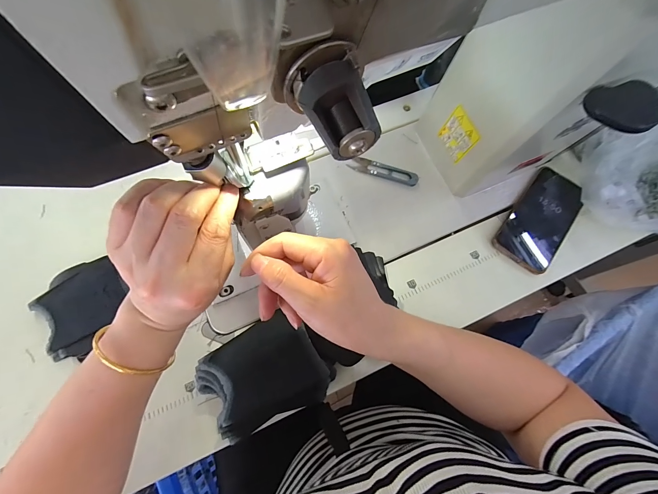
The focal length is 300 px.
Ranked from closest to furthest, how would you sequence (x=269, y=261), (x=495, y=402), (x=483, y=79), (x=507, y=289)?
(x=269, y=261) < (x=495, y=402) < (x=483, y=79) < (x=507, y=289)

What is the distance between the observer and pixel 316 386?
33.6 centimetres

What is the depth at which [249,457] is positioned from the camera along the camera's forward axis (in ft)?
1.40

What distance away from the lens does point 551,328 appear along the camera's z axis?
23.38 inches

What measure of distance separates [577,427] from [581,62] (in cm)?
28.0

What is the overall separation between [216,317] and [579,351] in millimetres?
608

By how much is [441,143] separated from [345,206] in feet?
0.51

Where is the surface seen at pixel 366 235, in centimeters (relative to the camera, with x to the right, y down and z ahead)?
(5.1, -1.6, 40.9)

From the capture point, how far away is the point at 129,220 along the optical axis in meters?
0.18

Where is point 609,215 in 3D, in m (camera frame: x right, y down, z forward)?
(0.374, -0.042, 0.397)

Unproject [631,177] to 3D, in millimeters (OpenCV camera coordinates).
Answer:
(379, -87, 373)

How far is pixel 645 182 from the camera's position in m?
0.41

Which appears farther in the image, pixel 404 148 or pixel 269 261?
pixel 404 148

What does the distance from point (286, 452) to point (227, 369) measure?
0.665 ft

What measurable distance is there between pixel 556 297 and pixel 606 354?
0.57 m

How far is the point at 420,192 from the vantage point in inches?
16.91

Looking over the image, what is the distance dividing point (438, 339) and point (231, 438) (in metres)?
0.23

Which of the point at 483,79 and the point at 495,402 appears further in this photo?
the point at 483,79

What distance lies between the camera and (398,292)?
39.0 centimetres

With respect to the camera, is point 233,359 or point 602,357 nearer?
point 233,359

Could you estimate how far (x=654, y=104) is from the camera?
236 millimetres

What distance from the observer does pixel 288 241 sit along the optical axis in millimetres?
222

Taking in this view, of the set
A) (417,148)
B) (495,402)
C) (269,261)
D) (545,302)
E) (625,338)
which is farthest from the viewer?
(545,302)
